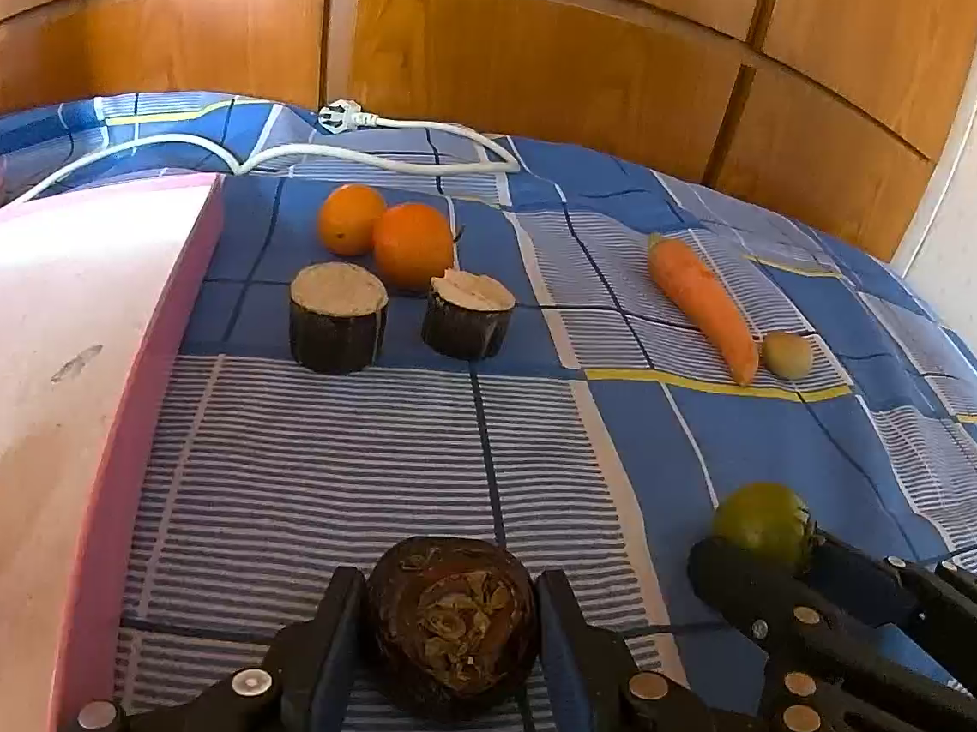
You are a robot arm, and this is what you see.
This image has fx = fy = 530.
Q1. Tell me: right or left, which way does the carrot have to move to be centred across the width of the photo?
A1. left

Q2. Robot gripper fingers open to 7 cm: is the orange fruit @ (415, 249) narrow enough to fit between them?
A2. yes

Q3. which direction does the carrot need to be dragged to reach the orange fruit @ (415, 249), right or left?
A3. left

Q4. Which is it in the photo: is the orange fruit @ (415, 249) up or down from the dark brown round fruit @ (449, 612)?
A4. up

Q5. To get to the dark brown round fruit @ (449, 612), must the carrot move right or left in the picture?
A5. left

